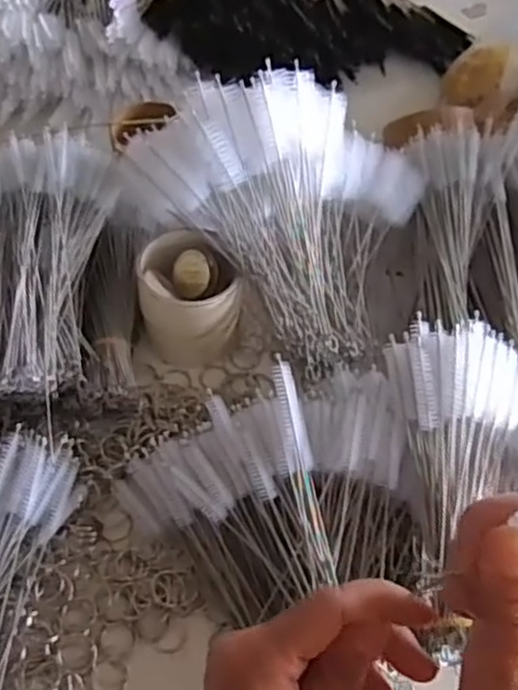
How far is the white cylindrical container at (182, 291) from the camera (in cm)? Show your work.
Edge pixels: (188, 230), (188, 369)
Real size ≈ 11.2 cm
Size in pixels = 369 - 230 = 139 px
Focal length ≈ 710 px
Depth = focal length * real size / size in pixels = 710 * 11.2 / 139 = 57.2 cm
